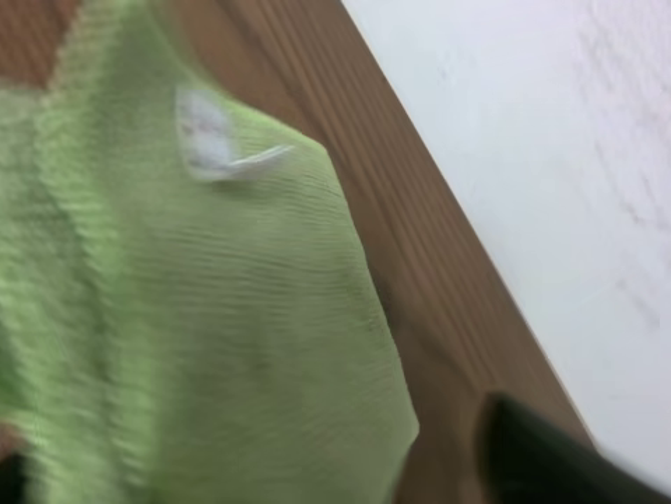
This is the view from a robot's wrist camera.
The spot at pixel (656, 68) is 10.3 centimeters above the table.
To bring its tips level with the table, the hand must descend 7.3 centimeters.
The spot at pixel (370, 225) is 0.0 centimeters above the table.
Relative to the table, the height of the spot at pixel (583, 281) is 3.6 centimeters.
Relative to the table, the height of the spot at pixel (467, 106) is 3.0 centimeters.
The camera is 15.9 centimeters above the table.
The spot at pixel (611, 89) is 8.6 centimeters above the table.
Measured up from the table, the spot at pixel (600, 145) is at 7.2 centimeters.
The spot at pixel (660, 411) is 3.8 centimeters above the table.
